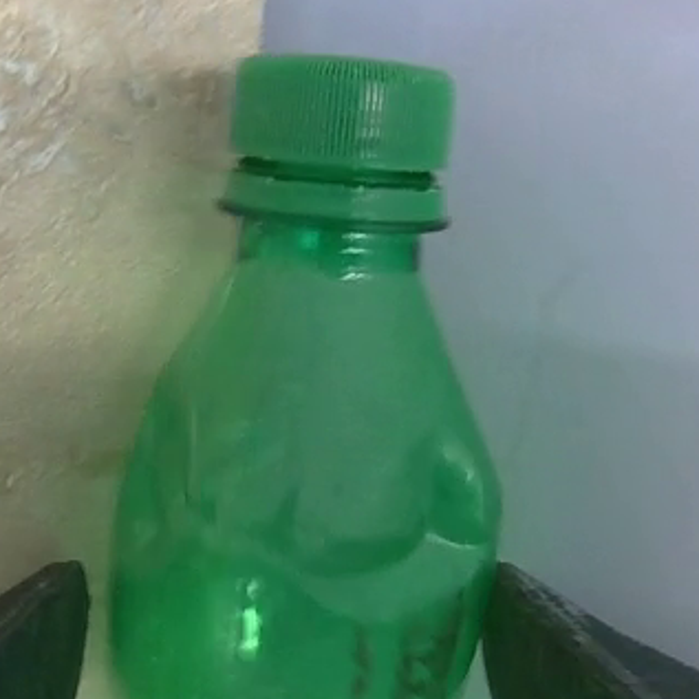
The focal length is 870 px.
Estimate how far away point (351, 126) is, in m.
0.109
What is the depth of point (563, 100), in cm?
13.9
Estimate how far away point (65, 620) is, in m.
0.135
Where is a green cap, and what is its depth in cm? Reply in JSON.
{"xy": [340, 111], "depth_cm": 10.9}
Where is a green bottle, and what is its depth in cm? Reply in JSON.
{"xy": [305, 530], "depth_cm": 11.8}
